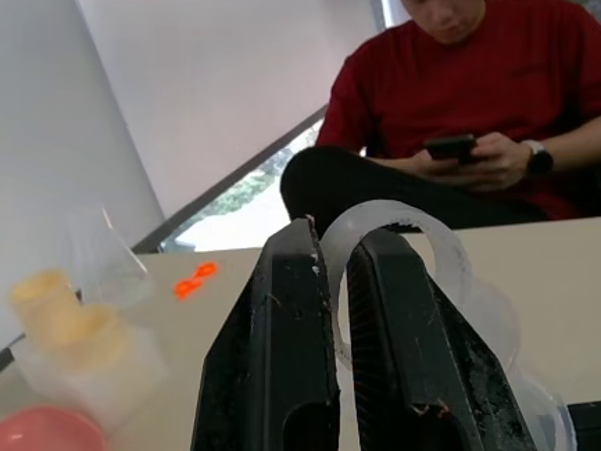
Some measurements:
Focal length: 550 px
Compare the depth of pixel (108, 375) and pixel (133, 79); which is closer to the camera?
Answer: pixel (108, 375)
What's the distance between pixel (96, 133) and pixel (128, 385) in mm? No need to be exact.
Answer: 549
Give the depth of pixel (88, 408) relative to the camera. Measure in mm. No need to be exact.
Answer: 428
